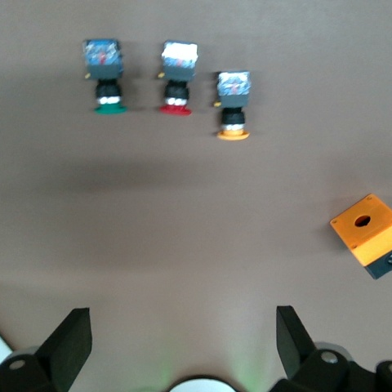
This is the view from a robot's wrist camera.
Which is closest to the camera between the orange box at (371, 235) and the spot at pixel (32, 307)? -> The orange box at (371, 235).
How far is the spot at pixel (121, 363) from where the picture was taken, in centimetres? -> 59.8 cm.
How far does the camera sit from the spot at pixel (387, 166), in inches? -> 16.8 in.
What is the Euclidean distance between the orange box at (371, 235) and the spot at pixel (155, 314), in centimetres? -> 36.1 cm.
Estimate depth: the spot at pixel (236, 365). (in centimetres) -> 60.5 cm.
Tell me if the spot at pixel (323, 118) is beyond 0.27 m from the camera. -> Yep.
